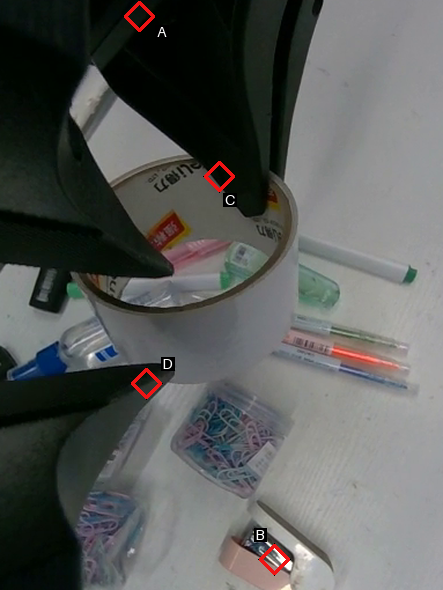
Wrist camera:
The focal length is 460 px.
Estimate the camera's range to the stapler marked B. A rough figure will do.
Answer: 25 cm.
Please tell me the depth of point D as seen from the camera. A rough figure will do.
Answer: 12 cm.
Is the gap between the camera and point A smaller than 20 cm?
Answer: Yes.
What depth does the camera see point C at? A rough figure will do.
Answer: 18 cm.
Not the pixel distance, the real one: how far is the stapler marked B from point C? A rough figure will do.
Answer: 22 cm.
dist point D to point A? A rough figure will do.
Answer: 10 cm.
